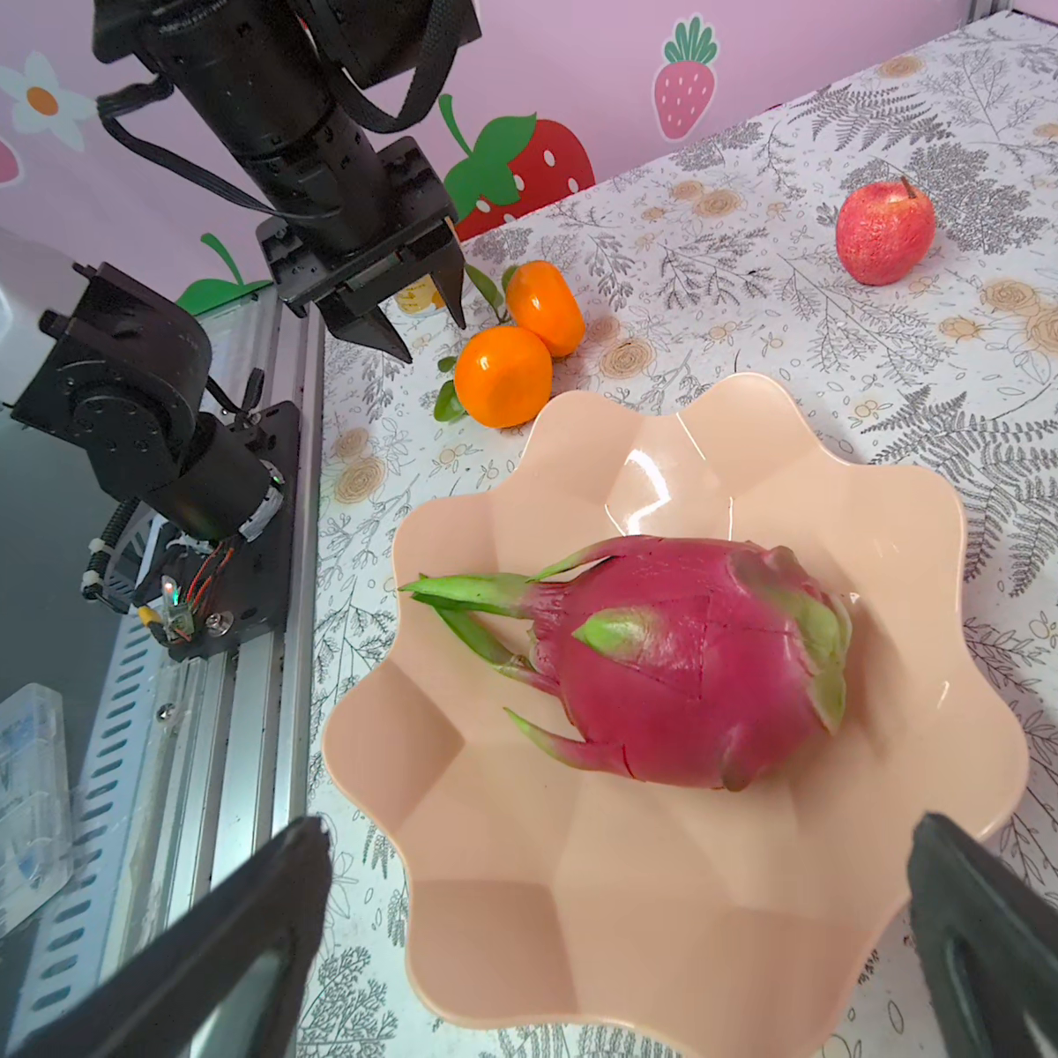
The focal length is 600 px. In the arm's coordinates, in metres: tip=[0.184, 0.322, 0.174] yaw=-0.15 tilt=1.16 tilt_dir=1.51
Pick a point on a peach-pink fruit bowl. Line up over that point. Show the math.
Peach-pink fruit bowl: pixel (689, 916)
Going straight down, the gripper lands at: (693, 939)
Offset right in the image ≈ -0.002 m
Offset up in the image ≈ 0.007 m
Image right, in the arm's axes = (cos(yaw), sin(yaw)) = (cos(-0.15), sin(-0.15)) = (0.989, -0.149)
Image up, in the arm's axes = (-sin(yaw), cos(yaw)) = (0.149, 0.989)
Move = offset right · image right + offset up · image up = -0.002 · (0.989, -0.149) + 0.007 · (0.149, 0.989) = (-0.001, 0.007) m
Target = tip + move = (0.184, 0.322) + (-0.001, 0.007) = (0.183, 0.329) m
Distance to move = √((-0.001)² + 0.007²) = 0.007 m
Already lined up (within 0.02 m)? 0.007 < 0.02, so yes
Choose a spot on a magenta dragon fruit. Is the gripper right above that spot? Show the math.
Magenta dragon fruit: pixel (689, 641)
Going straight down, the gripper lands at: (693, 939)
Offset right in the image ≈ 0.011 m
Offset up in the image ≈ 0.069 m
Image right, in the arm's axes = (cos(yaw), sin(yaw)) = (cos(-0.15), sin(-0.15)) = (0.989, -0.149)
Image up, in the arm's axes = (-sin(yaw), cos(yaw)) = (0.149, 0.989)
Move = offset right · image right + offset up · image up = 0.011 · (0.989, -0.149) + 0.069 · (0.149, 0.989) = (0.021, 0.067) m
Target = tip + move = (0.184, 0.322) + (0.021, 0.067) = (0.205, 0.389) m
Distance to move = √(0.021² + 0.067²) = 0.070 m
Lined up (within 0.02 m)? 0.070 ≥ 0.02, so no
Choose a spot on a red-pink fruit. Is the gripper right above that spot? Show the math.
Red-pink fruit: pixel (889, 211)
Going straight down, the gripper lands at: (693, 939)
Offset right in the image ≈ 0.152 m
Offset up in the image ≈ 0.335 m
Image right, in the arm's axes = (cos(yaw), sin(yaw)) = (cos(-0.15), sin(-0.15)) = (0.989, -0.149)
Image up, in the arm's axes = (-sin(yaw), cos(yaw)) = (0.149, 0.989)
Move = offset right · image right + offset up · image up = 0.152 · (0.989, -0.149) + 0.335 · (0.149, 0.989) = (0.200, 0.309) m
Target = tip + move = (0.184, 0.322) + (0.200, 0.309) = (0.384, 0.631) m
Distance to move = √(0.200² + 0.309²) = 0.368 m
Lined up (within 0.02 m)? 0.368 ≥ 0.02, so no
